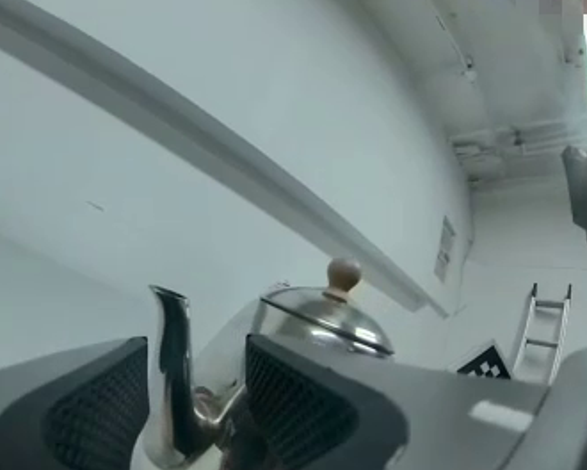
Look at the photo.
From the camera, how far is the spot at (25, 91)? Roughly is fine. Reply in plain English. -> The distance from the camera to the spot at (25, 91) is 22 in.
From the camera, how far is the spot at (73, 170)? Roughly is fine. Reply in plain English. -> The distance from the camera to the spot at (73, 170) is 28 in.
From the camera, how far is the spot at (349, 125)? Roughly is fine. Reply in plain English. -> The distance from the camera to the spot at (349, 125) is 58 in.
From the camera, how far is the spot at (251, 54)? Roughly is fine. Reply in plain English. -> The distance from the camera to the spot at (251, 54) is 40 in.
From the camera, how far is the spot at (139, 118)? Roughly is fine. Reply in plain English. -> The distance from the camera to the spot at (139, 118) is 33 in.
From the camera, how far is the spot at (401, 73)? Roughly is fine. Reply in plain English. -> The distance from the camera to the spot at (401, 73) is 77 in.
